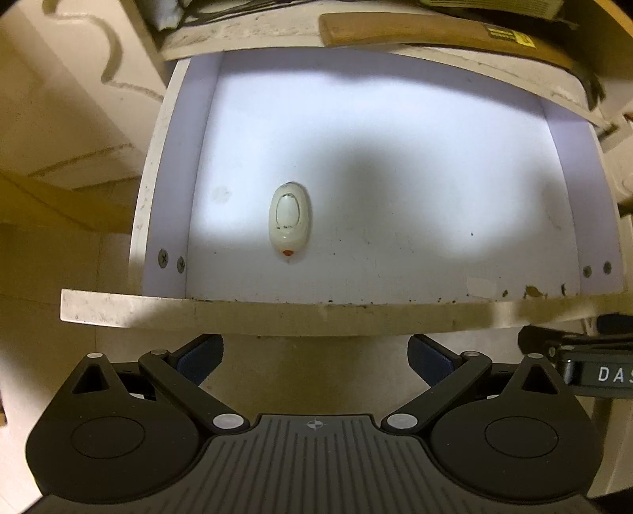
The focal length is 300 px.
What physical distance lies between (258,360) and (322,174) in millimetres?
164

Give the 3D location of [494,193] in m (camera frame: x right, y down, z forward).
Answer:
(0.178, -0.072, 0.245)

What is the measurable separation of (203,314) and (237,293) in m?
0.10

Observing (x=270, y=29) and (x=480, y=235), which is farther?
(x=480, y=235)

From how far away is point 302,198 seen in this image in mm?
223

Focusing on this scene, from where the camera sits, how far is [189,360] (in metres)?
0.10

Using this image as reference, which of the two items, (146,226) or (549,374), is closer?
(549,374)

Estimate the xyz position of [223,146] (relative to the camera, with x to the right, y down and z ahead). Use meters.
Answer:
(-0.082, -0.110, 0.244)

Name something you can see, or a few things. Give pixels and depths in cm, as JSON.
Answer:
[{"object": "pulled-out white drawer", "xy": [253, 312], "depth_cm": 12.7}]

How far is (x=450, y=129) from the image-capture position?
0.25m

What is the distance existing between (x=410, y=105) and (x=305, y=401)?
0.969 feet

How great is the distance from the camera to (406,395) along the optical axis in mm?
230

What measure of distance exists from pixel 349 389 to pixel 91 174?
1.428ft

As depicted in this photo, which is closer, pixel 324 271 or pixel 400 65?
pixel 324 271

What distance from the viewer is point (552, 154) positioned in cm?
25.6

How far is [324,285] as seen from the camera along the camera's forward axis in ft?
0.76

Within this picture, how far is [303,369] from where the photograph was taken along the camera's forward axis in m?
0.23

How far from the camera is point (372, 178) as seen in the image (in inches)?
9.57
